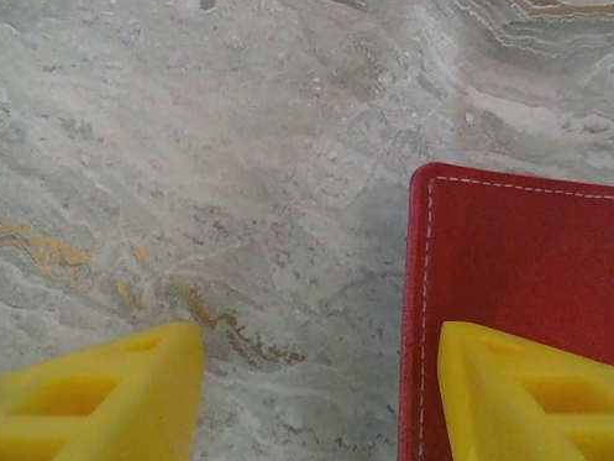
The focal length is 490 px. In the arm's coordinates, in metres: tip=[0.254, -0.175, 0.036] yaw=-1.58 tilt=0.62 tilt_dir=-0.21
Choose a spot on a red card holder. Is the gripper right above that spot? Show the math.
Red card holder: at (523, 256)
Going straight down, the gripper lands at: (306, 329)
Error right in the picture ≈ 0.045 m
Error up in the picture ≈ 0.017 m
Picture right, in the arm's axes = (cos(yaw), sin(yaw)) = (cos(-1.58), sin(-1.58)) = (-0.009, -1.000)
Picture up, in the arm's axes = (-sin(yaw), cos(yaw)) = (1.000, -0.009)
Move = error right × picture right + error up × picture up = 0.045 × (-0.009, -1.000) + 0.017 × (1.000, -0.009) = (0.017, -0.045) m
Goal = tip + move = (0.254, -0.175) + (0.017, -0.045) = (0.271, -0.220) m
Length of the move = √(0.017² + (-0.045)²) = 0.048 m
Lined up (within 0.02 m)? 0.048 ≥ 0.02, so no
